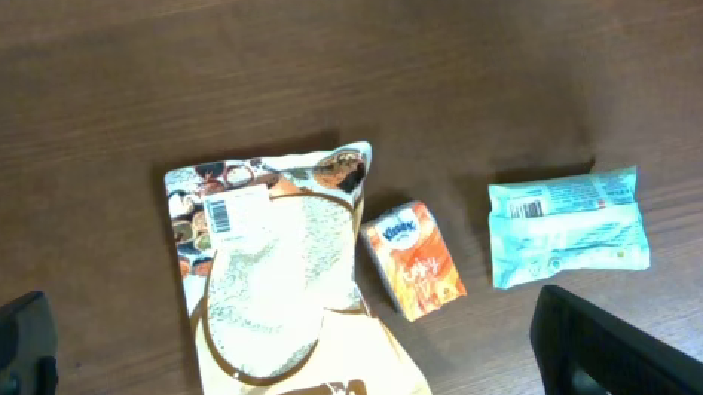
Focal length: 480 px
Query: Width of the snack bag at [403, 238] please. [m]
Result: Roughly 0.053 m.
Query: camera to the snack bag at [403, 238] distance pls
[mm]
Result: That's 349 mm.
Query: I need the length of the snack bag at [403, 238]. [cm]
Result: My estimate is 7.6 cm.
